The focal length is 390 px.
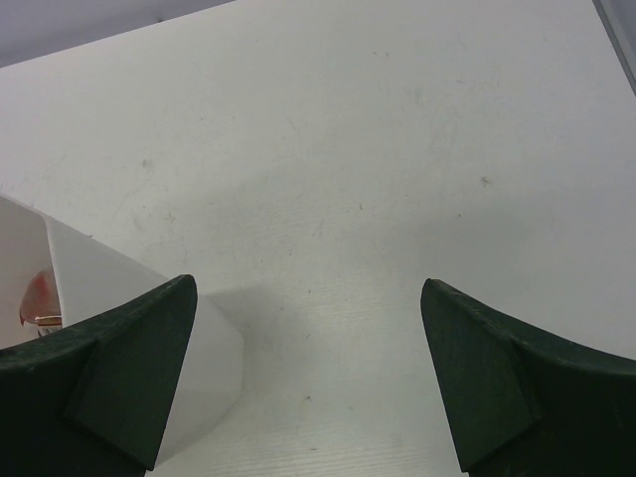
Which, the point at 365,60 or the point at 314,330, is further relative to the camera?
the point at 365,60

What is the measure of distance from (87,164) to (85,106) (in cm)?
10.7

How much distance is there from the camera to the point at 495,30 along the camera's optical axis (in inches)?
19.57

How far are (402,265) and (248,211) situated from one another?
0.660ft

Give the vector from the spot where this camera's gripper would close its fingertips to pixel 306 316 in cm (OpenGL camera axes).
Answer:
(-0.8, -7.0, -29.1)

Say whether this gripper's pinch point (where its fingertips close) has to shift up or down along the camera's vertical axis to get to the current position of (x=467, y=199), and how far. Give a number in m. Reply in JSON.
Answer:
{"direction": "up", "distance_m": 0.062}

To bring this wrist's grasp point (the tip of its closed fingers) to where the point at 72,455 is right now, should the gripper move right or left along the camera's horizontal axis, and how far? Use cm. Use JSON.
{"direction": "left", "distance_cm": 4.4}

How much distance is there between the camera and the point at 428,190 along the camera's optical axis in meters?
0.45

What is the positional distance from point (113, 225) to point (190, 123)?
0.579 ft

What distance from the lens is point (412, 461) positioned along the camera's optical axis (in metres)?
0.38

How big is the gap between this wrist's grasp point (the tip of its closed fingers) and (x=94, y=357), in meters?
0.08

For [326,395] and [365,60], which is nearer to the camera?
[326,395]

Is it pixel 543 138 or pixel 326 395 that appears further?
pixel 543 138

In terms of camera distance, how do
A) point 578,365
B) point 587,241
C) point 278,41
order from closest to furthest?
point 578,365, point 587,241, point 278,41

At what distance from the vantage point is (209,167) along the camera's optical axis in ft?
1.73

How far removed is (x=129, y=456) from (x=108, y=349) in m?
0.03

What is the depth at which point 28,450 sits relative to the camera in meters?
0.07

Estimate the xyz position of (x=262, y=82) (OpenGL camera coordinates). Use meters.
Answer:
(-0.075, 0.218, -0.550)

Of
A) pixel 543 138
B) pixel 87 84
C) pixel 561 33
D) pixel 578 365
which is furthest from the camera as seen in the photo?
pixel 87 84

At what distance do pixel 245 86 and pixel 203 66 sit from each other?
87 mm

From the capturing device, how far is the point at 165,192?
530mm

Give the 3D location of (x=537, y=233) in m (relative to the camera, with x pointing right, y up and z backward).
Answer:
(0.236, 0.004, -0.415)

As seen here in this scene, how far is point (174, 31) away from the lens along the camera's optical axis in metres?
0.62

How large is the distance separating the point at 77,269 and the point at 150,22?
0.61 meters

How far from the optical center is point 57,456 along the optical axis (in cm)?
7.1

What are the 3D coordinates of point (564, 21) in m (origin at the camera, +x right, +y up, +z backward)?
(0.309, 0.268, -0.480)

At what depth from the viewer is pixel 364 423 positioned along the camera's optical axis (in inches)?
15.61
